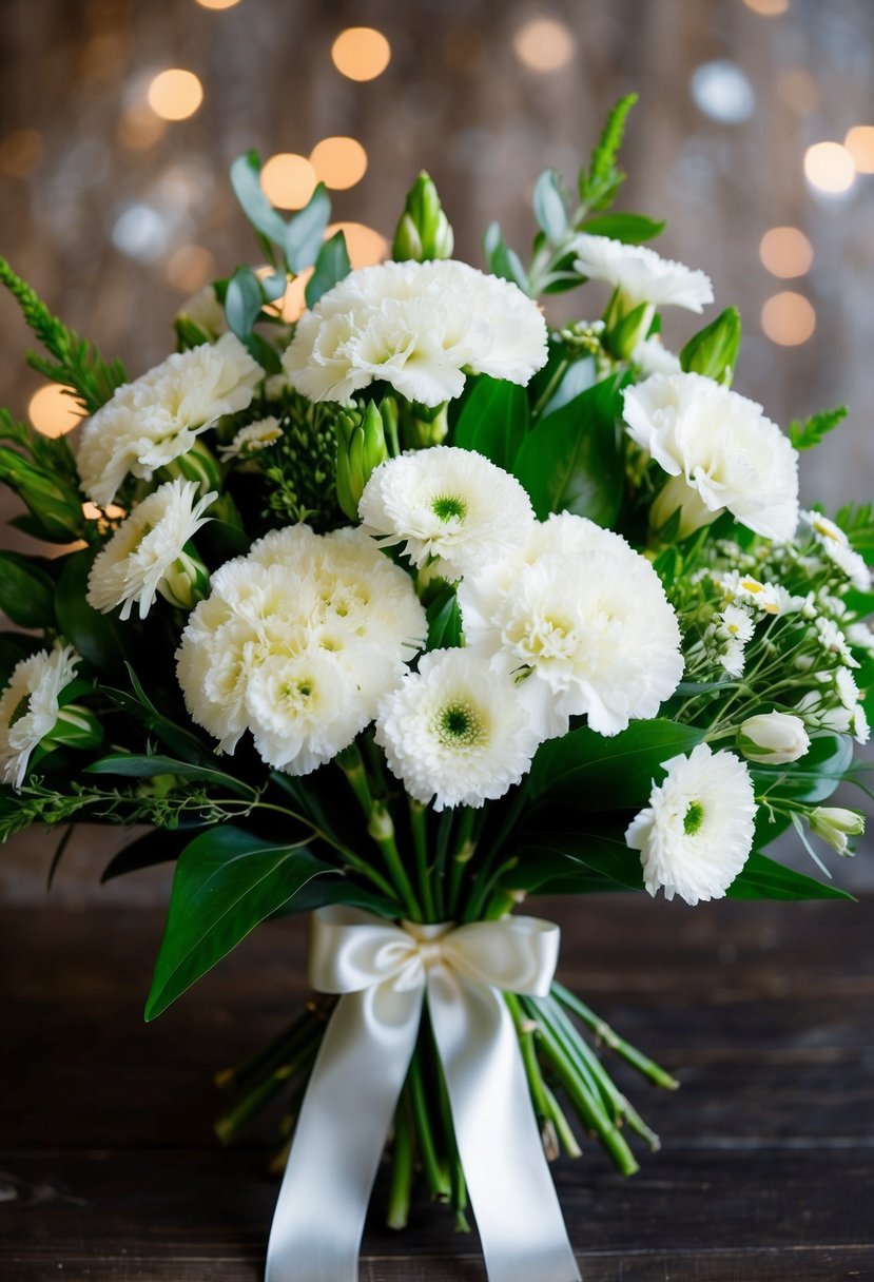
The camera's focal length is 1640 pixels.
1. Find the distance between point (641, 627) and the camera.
45cm
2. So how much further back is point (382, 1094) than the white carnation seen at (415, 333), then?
7cm
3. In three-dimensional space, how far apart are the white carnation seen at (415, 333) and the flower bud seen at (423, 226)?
9cm
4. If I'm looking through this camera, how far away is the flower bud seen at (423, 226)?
54cm
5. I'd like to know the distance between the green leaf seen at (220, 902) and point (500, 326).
19cm
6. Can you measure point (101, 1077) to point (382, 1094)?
16cm
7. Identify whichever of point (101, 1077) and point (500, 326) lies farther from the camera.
point (101, 1077)
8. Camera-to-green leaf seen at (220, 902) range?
49cm
